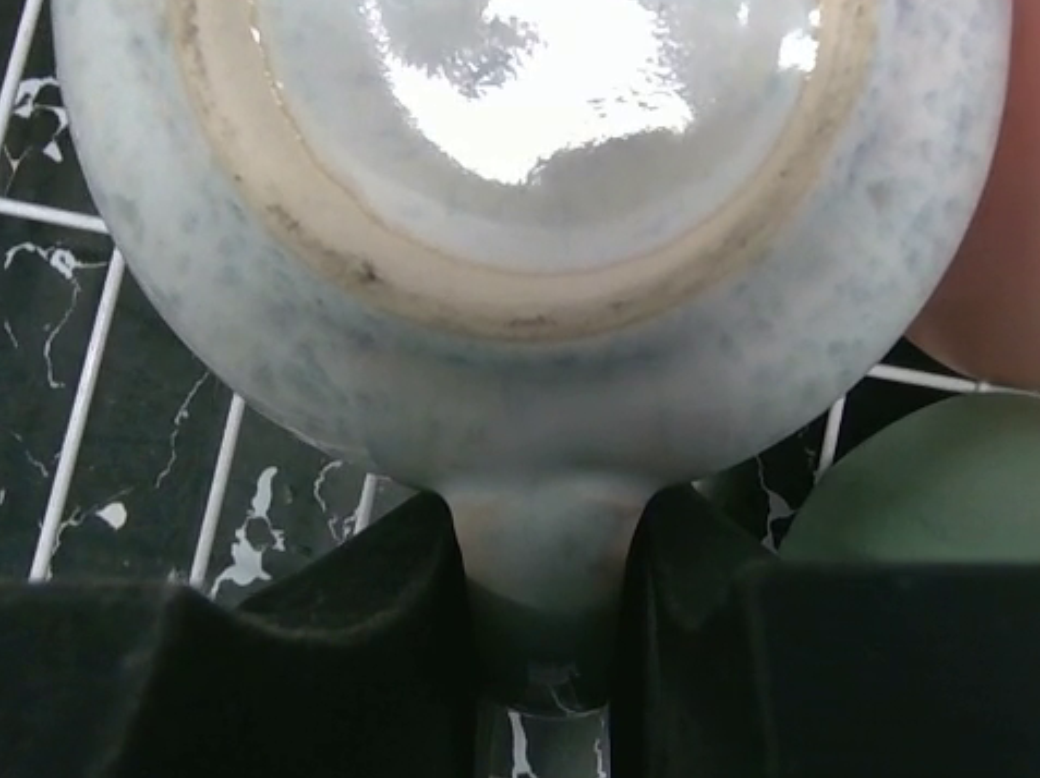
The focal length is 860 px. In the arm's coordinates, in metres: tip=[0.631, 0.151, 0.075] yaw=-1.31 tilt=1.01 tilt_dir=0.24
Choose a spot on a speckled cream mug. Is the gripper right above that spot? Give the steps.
Speckled cream mug: pixel (539, 147)
Going straight down, the gripper lands at: (565, 438)
Offset right in the image ~ -0.004 m
Offset up in the image ~ 0.021 m
Image right, in the arm's axes = (cos(yaw), sin(yaw)) = (cos(-1.31), sin(-1.31)) = (0.258, -0.966)
Image up, in the arm's axes = (-sin(yaw), cos(yaw)) = (0.966, 0.258)
Move = offset right * image right + offset up * image up = -0.004 * (0.258, -0.966) + 0.021 * (0.966, 0.258) = (0.019, 0.009) m
New position = tip + move = (0.631, 0.151) + (0.019, 0.009) = (0.650, 0.160) m
Length of the move = sqrt(0.019**2 + 0.009**2) = 0.021 m
Lined up (within 0.02 m)? 0.021 >= 0.02, so no
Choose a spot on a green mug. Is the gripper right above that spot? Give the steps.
Green mug: pixel (986, 476)
Going straight down, the gripper lands at: (565, 438)
Offset right in the image ~ 0.062 m
Offset up in the image ~ -0.006 m
Image right, in the arm's axes = (cos(yaw), sin(yaw)) = (cos(-1.31), sin(-1.31)) = (0.258, -0.966)
Image up, in the arm's axes = (-sin(yaw), cos(yaw)) = (0.966, 0.258)
Move = offset right * image right + offset up * image up = 0.062 * (0.258, -0.966) + (-0.006) * (0.966, 0.258) = (0.010, -0.061) m
New position = tip + move = (0.631, 0.151) + (0.010, -0.061) = (0.641, 0.090) m
Length of the move = sqrt(0.010**2 + (-0.061)**2) = 0.062 m
Lined up (within 0.02 m)? 0.062 >= 0.02, so no
